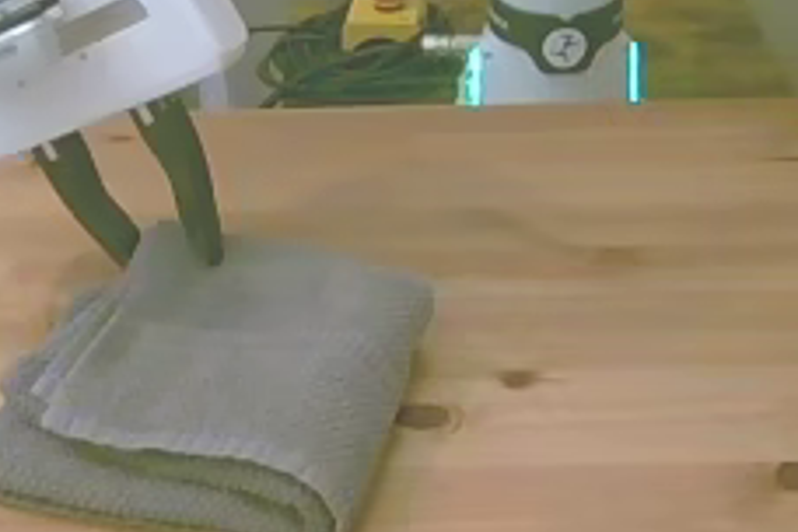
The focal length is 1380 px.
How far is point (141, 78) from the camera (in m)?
0.710
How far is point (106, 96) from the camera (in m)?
0.723
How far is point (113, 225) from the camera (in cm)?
78.2
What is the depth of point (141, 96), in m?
0.725
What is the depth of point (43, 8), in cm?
70.5
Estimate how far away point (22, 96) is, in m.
0.743
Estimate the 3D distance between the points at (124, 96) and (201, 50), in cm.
5.7
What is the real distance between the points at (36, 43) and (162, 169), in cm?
9.3
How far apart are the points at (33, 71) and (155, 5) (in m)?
0.090
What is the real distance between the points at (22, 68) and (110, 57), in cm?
5.6
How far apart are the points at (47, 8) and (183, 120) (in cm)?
9.3
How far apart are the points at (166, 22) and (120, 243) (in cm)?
15.1
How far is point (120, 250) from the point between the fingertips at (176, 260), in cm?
3.2
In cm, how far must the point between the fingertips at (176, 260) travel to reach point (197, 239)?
3.3
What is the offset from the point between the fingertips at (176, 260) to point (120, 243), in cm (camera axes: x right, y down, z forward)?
-3.2, -1.0, 0.3
